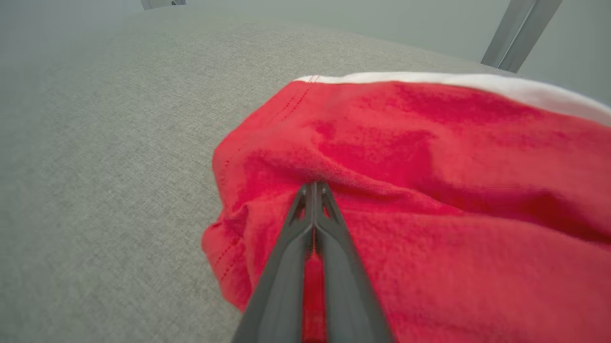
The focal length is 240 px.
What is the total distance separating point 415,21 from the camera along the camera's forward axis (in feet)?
1.611

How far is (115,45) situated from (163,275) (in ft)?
1.031

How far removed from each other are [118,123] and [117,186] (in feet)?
0.216

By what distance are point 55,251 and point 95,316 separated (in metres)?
0.050

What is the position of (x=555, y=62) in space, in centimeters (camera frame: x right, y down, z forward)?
(46.7, -20.2, 41.1)

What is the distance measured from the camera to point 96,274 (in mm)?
112

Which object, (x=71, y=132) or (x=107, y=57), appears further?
(x=107, y=57)

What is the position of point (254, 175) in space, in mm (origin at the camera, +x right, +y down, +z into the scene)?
(-22, 2, 106)

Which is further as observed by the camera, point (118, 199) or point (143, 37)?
point (143, 37)

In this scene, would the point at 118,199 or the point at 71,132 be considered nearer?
the point at 118,199

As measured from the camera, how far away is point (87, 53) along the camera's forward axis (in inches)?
10.73

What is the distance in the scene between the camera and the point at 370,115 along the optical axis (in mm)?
115

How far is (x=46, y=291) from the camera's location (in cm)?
11.0

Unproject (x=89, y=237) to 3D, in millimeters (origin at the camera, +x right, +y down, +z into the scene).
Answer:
(-117, 36, 124)

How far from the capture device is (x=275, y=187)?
10.5 cm

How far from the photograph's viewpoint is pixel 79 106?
0.200 meters

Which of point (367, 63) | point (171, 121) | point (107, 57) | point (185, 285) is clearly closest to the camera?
point (185, 285)

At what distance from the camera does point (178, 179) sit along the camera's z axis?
14.3 cm

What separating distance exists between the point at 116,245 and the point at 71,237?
31mm

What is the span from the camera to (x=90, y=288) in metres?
0.109

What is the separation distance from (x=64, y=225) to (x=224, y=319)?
114mm

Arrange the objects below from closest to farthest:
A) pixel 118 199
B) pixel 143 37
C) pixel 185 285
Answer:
pixel 185 285
pixel 118 199
pixel 143 37

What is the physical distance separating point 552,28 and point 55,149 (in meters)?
0.699
